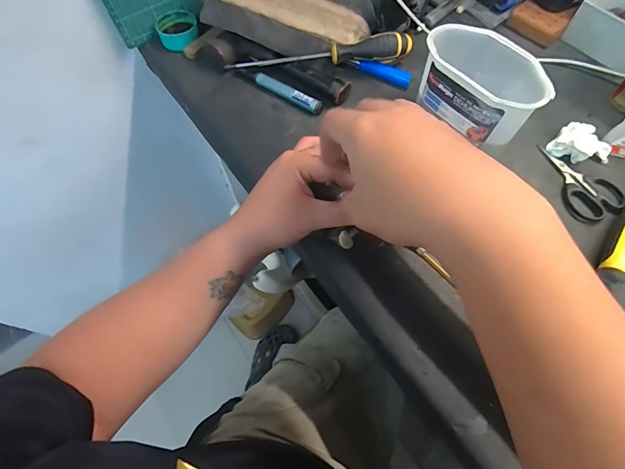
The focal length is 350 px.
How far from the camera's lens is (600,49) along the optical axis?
0.503 meters

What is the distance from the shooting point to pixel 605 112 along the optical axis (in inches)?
18.49

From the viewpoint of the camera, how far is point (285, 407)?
48.2 centimetres

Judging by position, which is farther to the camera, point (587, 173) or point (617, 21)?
point (617, 21)

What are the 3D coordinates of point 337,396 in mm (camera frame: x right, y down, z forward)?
(35, 229, 497)

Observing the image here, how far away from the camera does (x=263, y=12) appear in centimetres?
47.9

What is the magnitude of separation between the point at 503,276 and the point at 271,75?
1.388ft

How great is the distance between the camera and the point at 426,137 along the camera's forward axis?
215mm

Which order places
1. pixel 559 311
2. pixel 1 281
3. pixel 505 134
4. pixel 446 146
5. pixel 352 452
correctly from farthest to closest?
1. pixel 1 281
2. pixel 352 452
3. pixel 505 134
4. pixel 446 146
5. pixel 559 311

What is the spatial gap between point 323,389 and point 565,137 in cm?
45.2

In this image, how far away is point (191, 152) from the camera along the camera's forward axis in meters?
0.827

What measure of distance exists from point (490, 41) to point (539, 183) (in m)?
0.173

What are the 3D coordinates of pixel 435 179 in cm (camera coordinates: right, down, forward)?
(6.8, -3.0, 19.4)

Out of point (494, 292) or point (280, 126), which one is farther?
point (280, 126)

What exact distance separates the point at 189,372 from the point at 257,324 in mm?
250

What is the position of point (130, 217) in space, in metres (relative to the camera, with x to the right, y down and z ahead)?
(-0.455, -0.043, 0.881)

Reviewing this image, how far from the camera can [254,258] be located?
343mm

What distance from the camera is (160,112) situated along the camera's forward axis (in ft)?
2.289

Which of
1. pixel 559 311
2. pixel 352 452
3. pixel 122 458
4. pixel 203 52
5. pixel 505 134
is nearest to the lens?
pixel 559 311

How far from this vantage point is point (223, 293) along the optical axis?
348 millimetres

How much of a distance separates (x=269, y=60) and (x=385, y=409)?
532mm

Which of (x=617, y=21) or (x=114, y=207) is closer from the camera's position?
(x=617, y=21)

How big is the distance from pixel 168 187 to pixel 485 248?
2.735 ft
